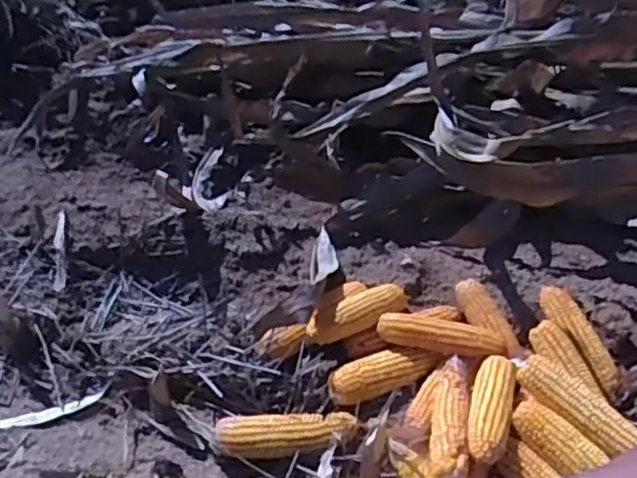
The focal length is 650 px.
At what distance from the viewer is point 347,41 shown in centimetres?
127.3

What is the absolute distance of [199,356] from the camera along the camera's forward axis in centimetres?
92.4

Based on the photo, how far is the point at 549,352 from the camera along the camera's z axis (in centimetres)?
83.2

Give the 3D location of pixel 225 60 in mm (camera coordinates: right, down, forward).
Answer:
(-187, -360, 1312)

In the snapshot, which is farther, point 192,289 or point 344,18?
point 344,18

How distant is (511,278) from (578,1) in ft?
1.959

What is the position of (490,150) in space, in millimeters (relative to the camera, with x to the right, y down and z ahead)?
(227, -117, 855)

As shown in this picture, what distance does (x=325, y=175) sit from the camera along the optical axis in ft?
3.661

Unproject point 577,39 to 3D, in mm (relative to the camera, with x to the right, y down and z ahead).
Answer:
(436, -336, 1093)

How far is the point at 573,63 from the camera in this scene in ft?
3.628

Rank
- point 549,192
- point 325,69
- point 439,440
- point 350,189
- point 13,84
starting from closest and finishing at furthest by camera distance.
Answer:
1. point 439,440
2. point 549,192
3. point 350,189
4. point 325,69
5. point 13,84

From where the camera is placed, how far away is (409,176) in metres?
1.141

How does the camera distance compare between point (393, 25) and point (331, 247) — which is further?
point (393, 25)

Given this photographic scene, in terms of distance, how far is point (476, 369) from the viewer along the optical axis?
0.878 metres

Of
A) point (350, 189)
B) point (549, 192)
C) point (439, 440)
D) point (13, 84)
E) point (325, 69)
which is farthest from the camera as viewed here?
point (13, 84)

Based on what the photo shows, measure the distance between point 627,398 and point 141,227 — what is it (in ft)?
2.594

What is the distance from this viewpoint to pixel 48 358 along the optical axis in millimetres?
971

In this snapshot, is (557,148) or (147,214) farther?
(147,214)

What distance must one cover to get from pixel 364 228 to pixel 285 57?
400mm

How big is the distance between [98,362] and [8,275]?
26.7 centimetres

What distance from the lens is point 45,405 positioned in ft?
3.045

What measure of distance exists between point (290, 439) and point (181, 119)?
32.10 inches

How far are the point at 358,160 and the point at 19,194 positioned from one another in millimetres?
671
